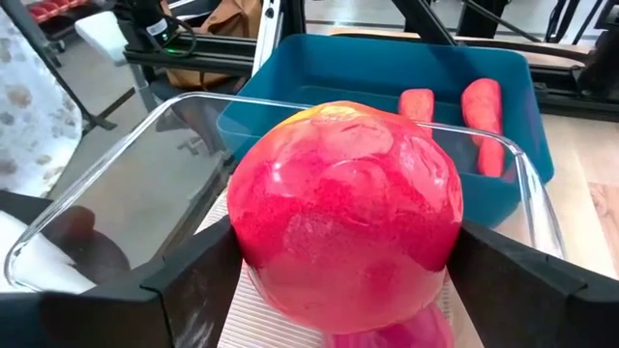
Starting at the red pepper at x=482, y=92 in the picture, which horizontal direction leads away from the glossy red fruit at x=344, y=192, left or right? right
Reading the picture like a line of English text, which of the red pepper at x=482, y=92 or the glossy red fruit at x=344, y=192 would you reach last? the red pepper
Would the red pepper at x=482, y=92 have a bigger row number than the glossy red fruit at x=344, y=192 in an image array where row 0 is the top? no
In a Cartesian frame with y pointing up over the image, would subtracting the y of the glossy red fruit at x=344, y=192 from the y of the red pepper at x=482, y=92 give a positive or negative number? positive
